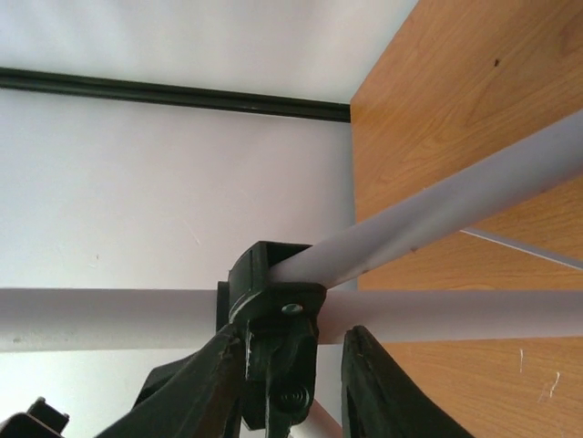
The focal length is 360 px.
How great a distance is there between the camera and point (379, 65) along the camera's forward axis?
0.580 meters

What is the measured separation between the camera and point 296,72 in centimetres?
64.7

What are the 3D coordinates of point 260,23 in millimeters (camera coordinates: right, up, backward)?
(-46, 288, -526)

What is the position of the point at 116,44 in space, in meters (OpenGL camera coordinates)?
(-0.285, 0.281, -0.574)

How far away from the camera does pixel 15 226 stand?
60.9cm

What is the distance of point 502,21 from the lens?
32.0cm

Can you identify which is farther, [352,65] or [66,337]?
[352,65]

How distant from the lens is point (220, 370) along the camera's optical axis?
7.2 centimetres

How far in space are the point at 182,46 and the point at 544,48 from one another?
505 mm

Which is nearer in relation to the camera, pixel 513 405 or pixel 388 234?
pixel 388 234

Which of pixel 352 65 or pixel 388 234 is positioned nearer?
pixel 388 234

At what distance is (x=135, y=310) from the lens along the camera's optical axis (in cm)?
11.2

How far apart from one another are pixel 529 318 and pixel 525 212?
0.623 ft

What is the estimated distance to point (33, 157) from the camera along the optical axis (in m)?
0.638

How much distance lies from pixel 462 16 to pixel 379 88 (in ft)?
0.665

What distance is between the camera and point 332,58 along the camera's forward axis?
0.608 m

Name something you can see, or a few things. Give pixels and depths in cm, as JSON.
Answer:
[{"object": "hub", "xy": [274, 291], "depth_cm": 9.3}]

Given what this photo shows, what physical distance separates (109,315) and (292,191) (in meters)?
0.628
